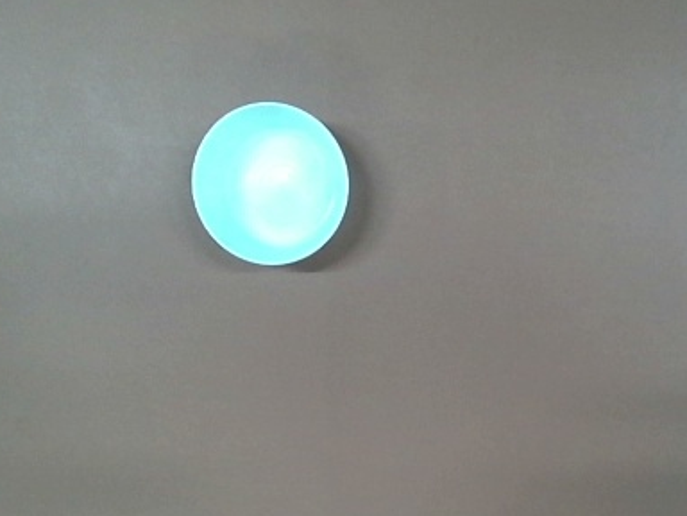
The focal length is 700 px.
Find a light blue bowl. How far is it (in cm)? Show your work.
Position in the image: (272, 183)
Opposite edges: (270, 103), (270, 266)
Span in the image = 266 - 103 = 163 px
Real span: about 12.2 cm
Depth = focal length * real span / span in the image = 700 * 12.2 / 163 = 52.4 cm
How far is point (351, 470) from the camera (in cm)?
60.0
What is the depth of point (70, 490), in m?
0.61
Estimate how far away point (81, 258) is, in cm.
57.9
